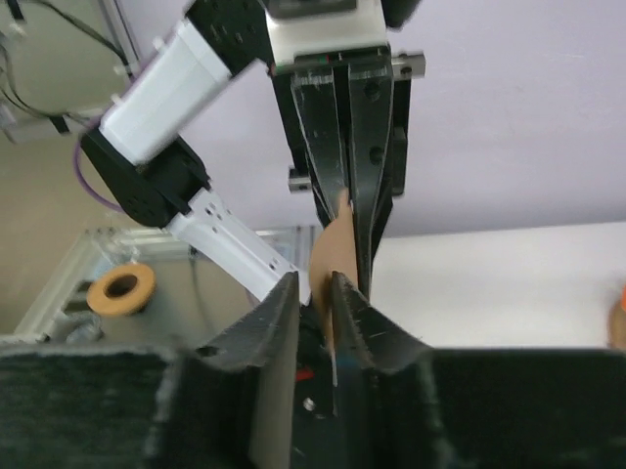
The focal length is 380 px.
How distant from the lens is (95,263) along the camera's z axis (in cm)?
81.2

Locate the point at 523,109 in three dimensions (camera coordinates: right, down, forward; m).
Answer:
(0.362, -0.223, 0.664)

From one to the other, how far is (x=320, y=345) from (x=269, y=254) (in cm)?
14.2

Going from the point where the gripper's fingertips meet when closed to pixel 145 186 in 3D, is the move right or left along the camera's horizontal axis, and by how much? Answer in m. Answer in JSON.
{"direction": "left", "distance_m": 0.180}

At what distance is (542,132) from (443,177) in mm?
188

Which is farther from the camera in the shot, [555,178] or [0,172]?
[0,172]

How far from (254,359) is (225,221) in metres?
0.409

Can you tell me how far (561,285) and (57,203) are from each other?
164.1 centimetres

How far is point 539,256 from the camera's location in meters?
0.724

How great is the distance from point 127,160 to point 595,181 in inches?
32.87

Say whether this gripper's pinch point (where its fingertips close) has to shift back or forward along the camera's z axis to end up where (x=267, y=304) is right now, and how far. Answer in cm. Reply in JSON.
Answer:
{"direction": "back", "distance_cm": 4.1}

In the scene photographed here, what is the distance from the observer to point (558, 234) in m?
0.761

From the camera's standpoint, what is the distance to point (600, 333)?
59.7cm

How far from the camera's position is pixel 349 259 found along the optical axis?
0.622 ft

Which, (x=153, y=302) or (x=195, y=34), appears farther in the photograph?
(x=153, y=302)

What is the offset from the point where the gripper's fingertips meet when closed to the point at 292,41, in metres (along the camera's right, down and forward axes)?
(-0.011, -0.115, 0.041)

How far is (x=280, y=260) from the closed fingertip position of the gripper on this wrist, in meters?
0.357

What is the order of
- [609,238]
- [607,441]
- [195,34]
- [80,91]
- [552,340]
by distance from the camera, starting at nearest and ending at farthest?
1. [607,441]
2. [195,34]
3. [552,340]
4. [80,91]
5. [609,238]

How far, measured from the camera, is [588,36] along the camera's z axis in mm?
586

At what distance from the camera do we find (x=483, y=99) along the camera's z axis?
652 mm

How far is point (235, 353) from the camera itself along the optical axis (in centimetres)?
7.4

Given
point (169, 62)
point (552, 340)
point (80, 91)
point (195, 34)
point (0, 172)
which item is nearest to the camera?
point (195, 34)

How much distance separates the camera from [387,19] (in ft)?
0.777

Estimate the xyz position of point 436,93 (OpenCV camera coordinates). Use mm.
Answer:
(203, -244, 647)

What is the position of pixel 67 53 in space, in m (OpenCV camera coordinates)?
(-0.419, -0.308, 0.633)

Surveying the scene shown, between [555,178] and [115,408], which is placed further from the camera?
[555,178]

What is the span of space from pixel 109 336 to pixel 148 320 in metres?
0.068
